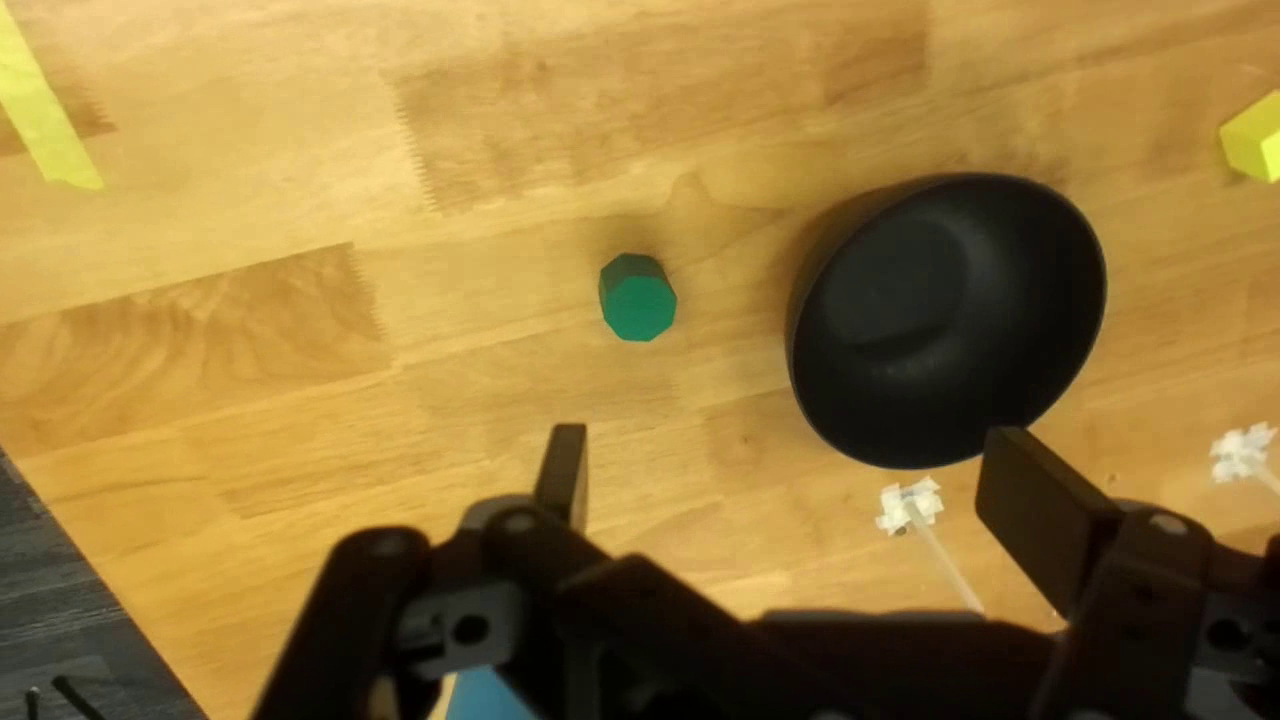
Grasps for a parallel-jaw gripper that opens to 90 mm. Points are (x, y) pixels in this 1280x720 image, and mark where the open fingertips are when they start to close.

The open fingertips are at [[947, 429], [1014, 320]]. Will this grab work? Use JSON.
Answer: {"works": false, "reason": "too_narrow"}

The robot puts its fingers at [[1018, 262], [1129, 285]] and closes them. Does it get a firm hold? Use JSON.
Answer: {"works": false, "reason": "off_balance"}

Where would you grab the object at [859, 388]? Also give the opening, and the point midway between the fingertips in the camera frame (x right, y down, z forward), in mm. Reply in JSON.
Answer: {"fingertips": [[941, 285], [1053, 171]], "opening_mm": 78, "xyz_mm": [189, -72, 394]}

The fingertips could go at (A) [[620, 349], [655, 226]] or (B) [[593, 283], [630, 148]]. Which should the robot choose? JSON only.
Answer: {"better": "A", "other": "finger_hits_object"}

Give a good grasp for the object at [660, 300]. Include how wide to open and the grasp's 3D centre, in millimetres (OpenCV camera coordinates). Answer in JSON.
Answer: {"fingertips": [[583, 304], [686, 271]], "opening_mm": 60, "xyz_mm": [-4, -42, 407]}

